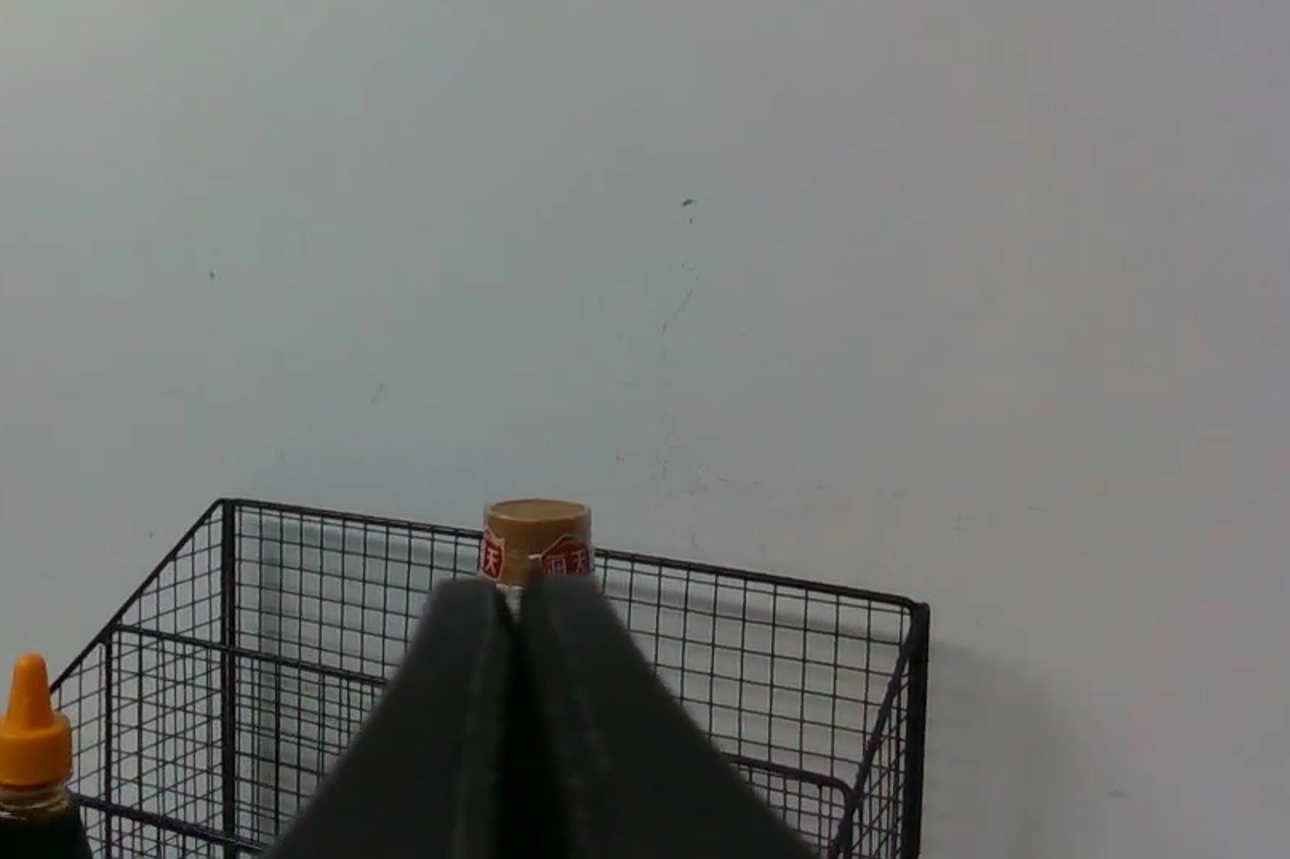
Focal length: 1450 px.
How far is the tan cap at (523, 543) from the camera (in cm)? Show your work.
Actual size ≈ 3.3 cm
Opposite edges: (482, 543), (591, 543)
Size in the image = 591 − 482 = 109 px
Distance = focal length × actual size ÷ size in the image = 1450 × 3.3 ÷ 109 = 43.9 cm
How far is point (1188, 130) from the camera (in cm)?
53.8
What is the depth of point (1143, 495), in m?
0.56
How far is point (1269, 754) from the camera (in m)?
0.55
